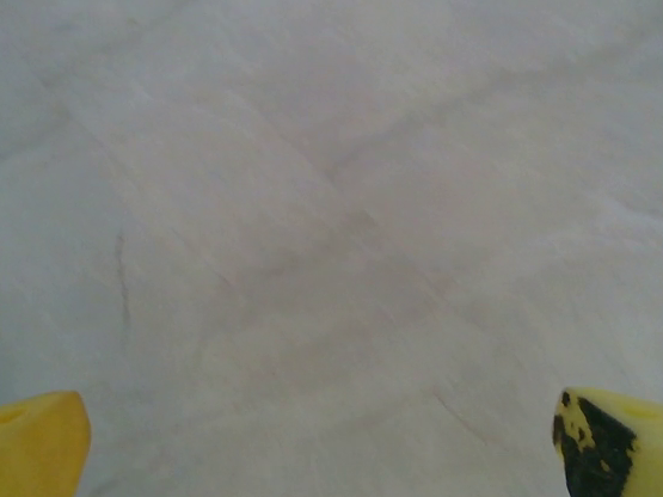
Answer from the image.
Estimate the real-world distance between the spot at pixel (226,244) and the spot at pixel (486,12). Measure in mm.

153 mm

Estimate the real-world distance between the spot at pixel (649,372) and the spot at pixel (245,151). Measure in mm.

158 mm

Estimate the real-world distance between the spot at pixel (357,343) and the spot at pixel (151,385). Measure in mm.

70 mm

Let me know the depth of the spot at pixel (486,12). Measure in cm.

20.7 cm

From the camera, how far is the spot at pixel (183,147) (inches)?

7.4 in

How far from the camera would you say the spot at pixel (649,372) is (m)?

0.149 m

